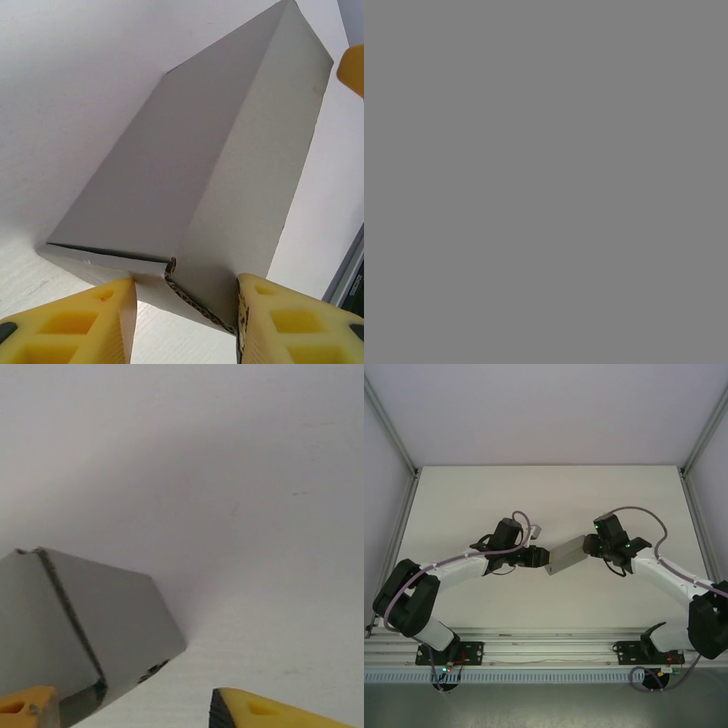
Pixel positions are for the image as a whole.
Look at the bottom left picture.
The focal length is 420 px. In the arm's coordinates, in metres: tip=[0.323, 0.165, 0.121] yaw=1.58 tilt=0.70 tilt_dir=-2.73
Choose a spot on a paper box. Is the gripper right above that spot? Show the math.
Paper box: pixel (1, 629)
Spot straight below the gripper: (208, 669)
Gap right in the picture ≈ -0.037 m
Gap up in the picture ≈ 0.018 m
Picture right, in the arm's axes = (cos(yaw), sin(yaw)) = (cos(1.58), sin(1.58)) = (-0.009, 1.000)
Picture up, in the arm's axes = (-sin(yaw), cos(yaw)) = (-1.000, -0.009)
Move = gap right · picture right + gap up · picture up = -0.037 · (-0.009, 1.000) + 0.018 · (-1.000, -0.009) = (-0.018, -0.037) m
New position = tip + move = (0.323, 0.165) + (-0.018, -0.037) = (0.305, 0.128) m
Distance to move = √((-0.018)² + (-0.037)²) = 0.041 m
Lined up (within 0.02 m)? 0.041 ≥ 0.02, so no
